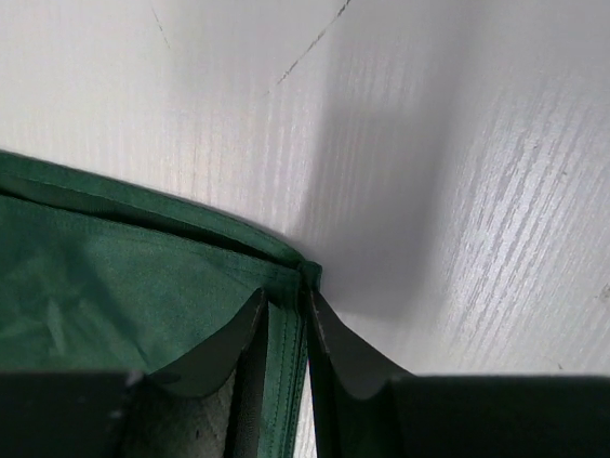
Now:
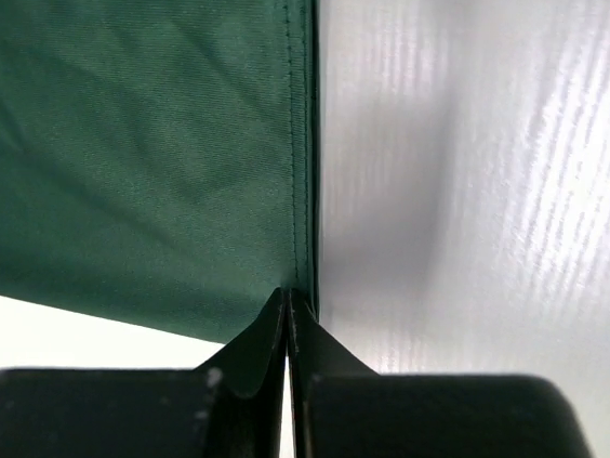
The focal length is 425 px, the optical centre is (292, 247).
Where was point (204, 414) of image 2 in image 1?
on the gripper
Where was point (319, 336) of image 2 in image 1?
on the gripper
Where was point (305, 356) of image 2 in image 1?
on the gripper
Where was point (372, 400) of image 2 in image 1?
on the gripper
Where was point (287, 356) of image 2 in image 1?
on the gripper
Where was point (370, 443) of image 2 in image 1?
on the gripper
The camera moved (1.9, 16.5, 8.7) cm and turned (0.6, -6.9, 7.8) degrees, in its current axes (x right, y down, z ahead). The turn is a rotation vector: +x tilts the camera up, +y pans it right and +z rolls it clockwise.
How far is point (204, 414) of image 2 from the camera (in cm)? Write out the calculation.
Same point in image 1: it moves with the camera, so can't triangulate
Estimated depth: about 3.3 cm
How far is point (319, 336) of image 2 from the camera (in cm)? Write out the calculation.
Same point in image 1: it moves with the camera, so can't triangulate
Estimated depth: about 9.9 cm
